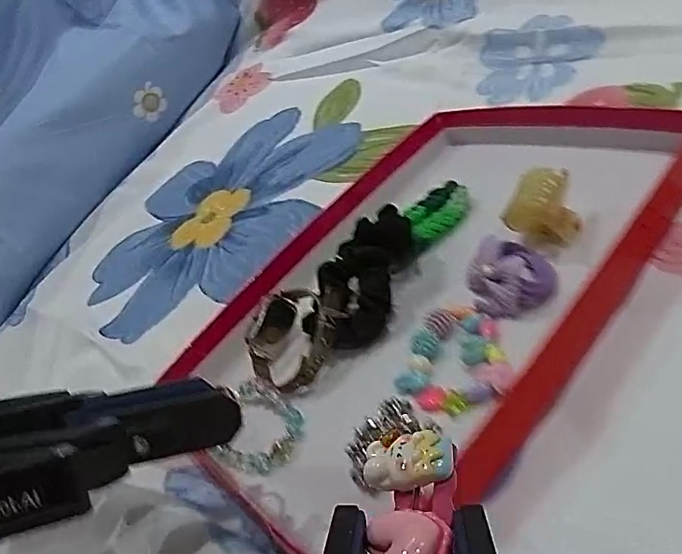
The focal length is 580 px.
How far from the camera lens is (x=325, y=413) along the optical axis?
270 mm

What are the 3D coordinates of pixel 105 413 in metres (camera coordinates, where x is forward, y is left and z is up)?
(0.183, 0.082, -0.044)

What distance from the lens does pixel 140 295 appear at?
0.47 meters

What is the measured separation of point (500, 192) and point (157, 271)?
11.77 inches

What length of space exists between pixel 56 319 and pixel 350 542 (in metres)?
0.50

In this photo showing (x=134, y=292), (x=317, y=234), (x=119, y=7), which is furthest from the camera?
(x=119, y=7)

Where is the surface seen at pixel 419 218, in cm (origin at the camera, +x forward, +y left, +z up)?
(35.0, -4.8, 3.7)

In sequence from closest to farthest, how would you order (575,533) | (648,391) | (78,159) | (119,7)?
1. (575,533)
2. (648,391)
3. (78,159)
4. (119,7)

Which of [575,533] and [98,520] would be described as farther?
[98,520]

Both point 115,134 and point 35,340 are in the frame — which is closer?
point 35,340

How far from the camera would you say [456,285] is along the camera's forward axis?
295 mm

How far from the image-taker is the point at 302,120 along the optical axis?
546 millimetres

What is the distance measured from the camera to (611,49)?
1.220 ft

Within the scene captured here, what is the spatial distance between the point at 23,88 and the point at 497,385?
0.81 metres

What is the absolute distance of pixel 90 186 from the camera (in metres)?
0.66

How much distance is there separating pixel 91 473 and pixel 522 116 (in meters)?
0.33

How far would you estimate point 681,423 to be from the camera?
173 mm

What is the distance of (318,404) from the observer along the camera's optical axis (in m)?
0.28

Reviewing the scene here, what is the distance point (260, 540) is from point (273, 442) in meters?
0.07

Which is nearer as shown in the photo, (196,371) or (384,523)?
(384,523)

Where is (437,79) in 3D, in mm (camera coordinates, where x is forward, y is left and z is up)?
(481, -80, 175)

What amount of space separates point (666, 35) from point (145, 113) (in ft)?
1.92

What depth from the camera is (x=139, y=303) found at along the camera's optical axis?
0.46 m
